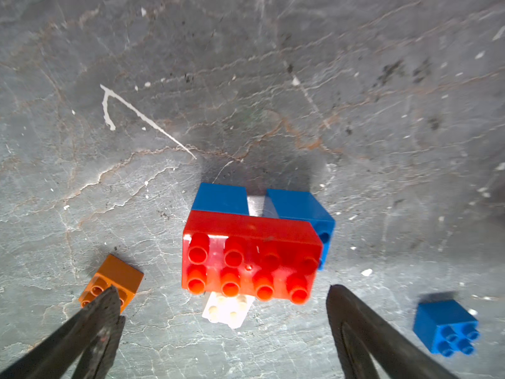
Q1. To switch this shot from landscape to portrait, suppose you rotate it a quarter turn to the right, clockwise. Would the small blue brick located at [446, 325] then sit below or above the tall blue brick located at [286, 204]?
A1. Below.

Q2. Seen through the front of a slide of this image, which side holds the small blue brick located at [446, 325], right or left?
A2. Right.

